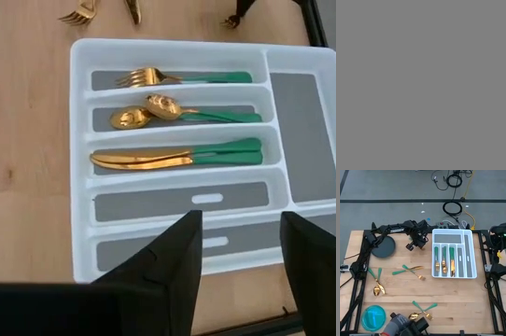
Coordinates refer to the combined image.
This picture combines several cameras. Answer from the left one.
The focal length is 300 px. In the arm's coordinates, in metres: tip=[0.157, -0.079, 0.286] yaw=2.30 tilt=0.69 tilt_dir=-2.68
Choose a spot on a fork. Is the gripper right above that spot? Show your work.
Fork: pixel (176, 77)
Going straight down, the gripper lands at: (175, 251)
Error right in the picture ≈ -0.009 m
Error up in the picture ≈ 0.241 m
Picture right, in the arm's axes = (cos(yaw), sin(yaw)) = (cos(2.30), sin(2.30)) = (-0.666, 0.746)
Picture up, in the arm's axes = (-sin(yaw), cos(yaw)) = (-0.746, -0.666)
Move = error right × picture right + error up × picture up = -0.009 × (-0.666, 0.746) + 0.241 × (-0.746, -0.666) = (-0.174, -0.167) m
Goal = tip + move = (0.157, -0.079) + (-0.174, -0.167) = (-0.017, -0.246) m
Distance to move = √((-0.174)² + (-0.167)²) = 0.241 m
Lined up (within 0.02 m)? 0.241 ≥ 0.02, so no
